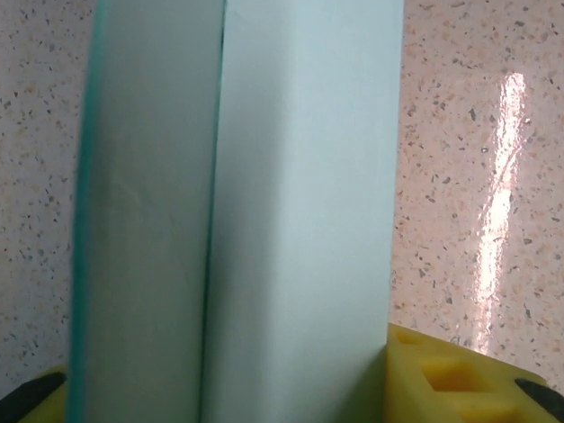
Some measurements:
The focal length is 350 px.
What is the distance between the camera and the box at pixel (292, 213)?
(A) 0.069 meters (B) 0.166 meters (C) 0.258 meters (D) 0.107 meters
A
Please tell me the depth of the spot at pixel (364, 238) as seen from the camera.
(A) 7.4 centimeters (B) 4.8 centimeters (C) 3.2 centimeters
A
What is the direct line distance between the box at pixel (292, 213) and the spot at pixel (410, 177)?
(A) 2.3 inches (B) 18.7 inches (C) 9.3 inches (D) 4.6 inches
D
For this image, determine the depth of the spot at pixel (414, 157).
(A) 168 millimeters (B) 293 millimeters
A
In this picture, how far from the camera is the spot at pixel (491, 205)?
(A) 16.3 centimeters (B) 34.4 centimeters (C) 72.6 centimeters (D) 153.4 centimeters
A
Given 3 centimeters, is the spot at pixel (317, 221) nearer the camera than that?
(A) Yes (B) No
B
